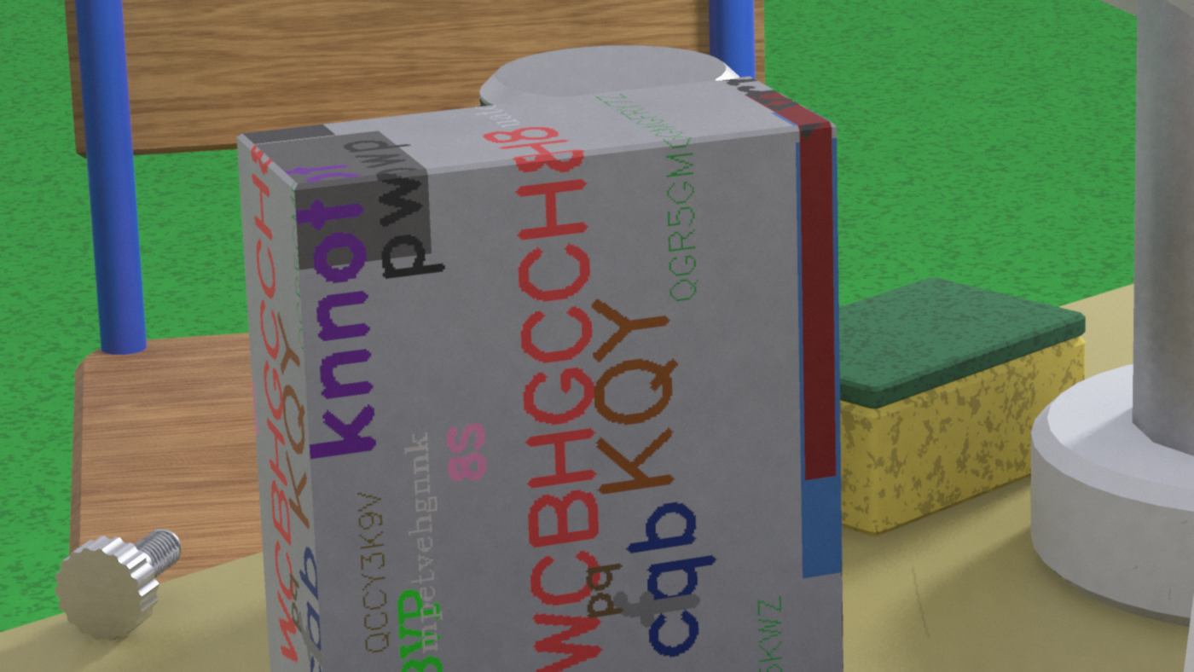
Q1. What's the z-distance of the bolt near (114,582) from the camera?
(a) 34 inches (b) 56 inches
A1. a

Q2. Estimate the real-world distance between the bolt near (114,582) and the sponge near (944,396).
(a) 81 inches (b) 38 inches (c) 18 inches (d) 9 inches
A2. d

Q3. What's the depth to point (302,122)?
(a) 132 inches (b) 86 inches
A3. b

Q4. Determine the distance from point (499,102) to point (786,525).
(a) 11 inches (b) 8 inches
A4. a

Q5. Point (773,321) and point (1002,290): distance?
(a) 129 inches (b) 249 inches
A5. a

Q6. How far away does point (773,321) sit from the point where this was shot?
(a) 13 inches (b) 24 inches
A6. b

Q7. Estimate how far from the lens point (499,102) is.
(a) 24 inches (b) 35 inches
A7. b

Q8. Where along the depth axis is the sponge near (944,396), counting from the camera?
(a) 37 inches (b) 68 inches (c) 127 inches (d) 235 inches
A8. a

